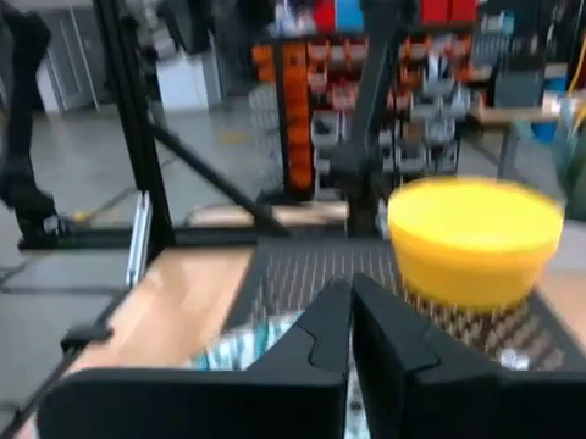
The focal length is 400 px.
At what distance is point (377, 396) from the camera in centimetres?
7.7

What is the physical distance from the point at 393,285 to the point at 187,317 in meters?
0.331

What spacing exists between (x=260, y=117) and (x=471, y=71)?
139.8 centimetres

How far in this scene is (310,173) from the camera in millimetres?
2615

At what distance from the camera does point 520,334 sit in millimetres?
248

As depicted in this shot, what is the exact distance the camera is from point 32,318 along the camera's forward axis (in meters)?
1.932

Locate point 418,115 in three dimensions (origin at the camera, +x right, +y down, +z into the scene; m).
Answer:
(0.773, -0.644, 2.401)

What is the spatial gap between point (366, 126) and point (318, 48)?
1835mm

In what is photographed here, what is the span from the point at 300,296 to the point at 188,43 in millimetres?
229

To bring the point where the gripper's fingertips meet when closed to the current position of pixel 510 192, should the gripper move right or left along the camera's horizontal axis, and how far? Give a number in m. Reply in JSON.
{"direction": "right", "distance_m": 0.162}

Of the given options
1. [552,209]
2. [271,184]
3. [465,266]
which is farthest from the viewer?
[271,184]

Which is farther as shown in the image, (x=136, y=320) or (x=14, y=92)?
(x=14, y=92)

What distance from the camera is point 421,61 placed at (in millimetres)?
2267

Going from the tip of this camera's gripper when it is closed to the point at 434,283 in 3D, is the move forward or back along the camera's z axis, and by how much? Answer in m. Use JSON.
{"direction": "forward", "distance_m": 0.159}

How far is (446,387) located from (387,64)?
0.647 meters

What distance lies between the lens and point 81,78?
4681 millimetres

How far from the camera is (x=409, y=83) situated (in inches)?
91.03

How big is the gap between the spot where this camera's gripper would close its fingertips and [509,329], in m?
0.201

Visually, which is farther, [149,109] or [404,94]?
[404,94]

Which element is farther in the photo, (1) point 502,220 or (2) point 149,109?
(2) point 149,109

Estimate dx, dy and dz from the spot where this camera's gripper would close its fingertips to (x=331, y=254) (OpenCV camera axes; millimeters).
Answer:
(21, 12, 253)

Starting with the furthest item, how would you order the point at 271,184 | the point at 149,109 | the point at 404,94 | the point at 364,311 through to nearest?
the point at 271,184 → the point at 404,94 → the point at 149,109 → the point at 364,311

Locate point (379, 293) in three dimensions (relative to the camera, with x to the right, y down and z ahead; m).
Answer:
(0.020, 0.017, 0.091)

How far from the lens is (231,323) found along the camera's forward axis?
277 millimetres

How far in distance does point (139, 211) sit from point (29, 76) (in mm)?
297

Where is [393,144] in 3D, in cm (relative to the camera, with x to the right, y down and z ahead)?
(65.3, -48.5, 252.4)

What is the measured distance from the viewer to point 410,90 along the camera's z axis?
7.650 feet
